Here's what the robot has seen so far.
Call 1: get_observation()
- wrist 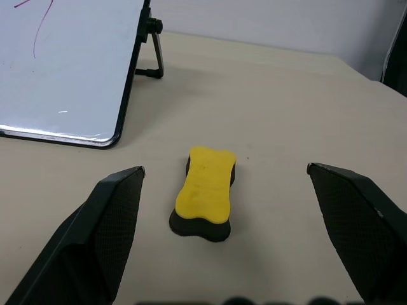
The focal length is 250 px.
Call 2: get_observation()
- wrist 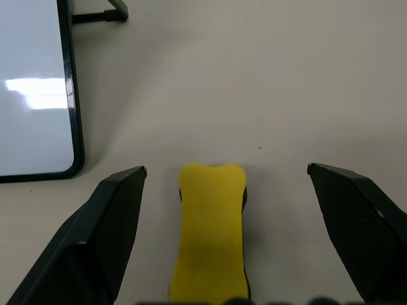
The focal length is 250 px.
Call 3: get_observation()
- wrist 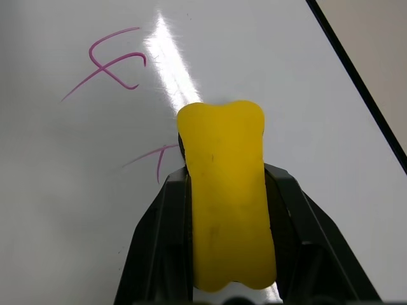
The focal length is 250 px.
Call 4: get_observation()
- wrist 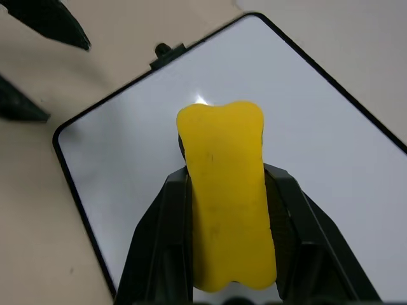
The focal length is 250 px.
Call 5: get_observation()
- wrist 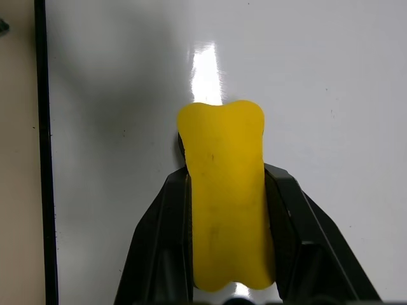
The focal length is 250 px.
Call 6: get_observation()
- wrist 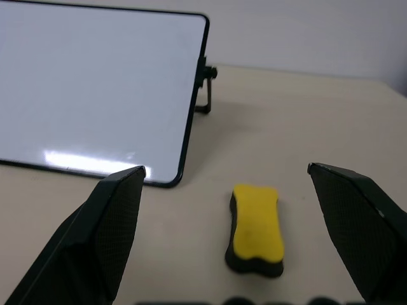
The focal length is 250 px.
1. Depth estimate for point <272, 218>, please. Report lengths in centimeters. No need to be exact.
The image puts point <272, 218> at a depth of 20 centimeters.
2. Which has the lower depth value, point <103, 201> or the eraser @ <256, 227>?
Between point <103, 201> and the eraser @ <256, 227>, the one closer to the camera is point <103, 201>.
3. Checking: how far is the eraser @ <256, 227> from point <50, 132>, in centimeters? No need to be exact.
distance from the eraser @ <256, 227> to point <50, 132> is roughly 23 centimeters
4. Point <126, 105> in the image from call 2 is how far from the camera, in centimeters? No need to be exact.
In camera coordinates, point <126, 105> in the image from call 2 has a depth of 14 centimeters.
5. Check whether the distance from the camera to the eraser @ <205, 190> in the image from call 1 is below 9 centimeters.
no
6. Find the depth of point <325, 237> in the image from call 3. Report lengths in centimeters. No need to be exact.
Looking through the camera, point <325, 237> in the image from call 3 is about 6 centimeters away.
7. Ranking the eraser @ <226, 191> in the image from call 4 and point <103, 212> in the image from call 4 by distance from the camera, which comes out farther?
Between the eraser @ <226, 191> in the image from call 4 and point <103, 212> in the image from call 4, the more distant from the lens is point <103, 212> in the image from call 4.
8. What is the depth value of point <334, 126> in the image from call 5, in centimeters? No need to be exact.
Point <334, 126> in the image from call 5 appears at a camera distance of 13 centimeters.
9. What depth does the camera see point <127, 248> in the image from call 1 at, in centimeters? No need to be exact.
The estimated depth of point <127, 248> in the image from call 1 from the camera is 8 centimeters.
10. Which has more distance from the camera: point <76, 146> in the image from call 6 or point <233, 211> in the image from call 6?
Given point <233, 211> in the image from call 6 and point <76, 146> in the image from call 6, the farther one from the lens is point <76, 146> in the image from call 6.
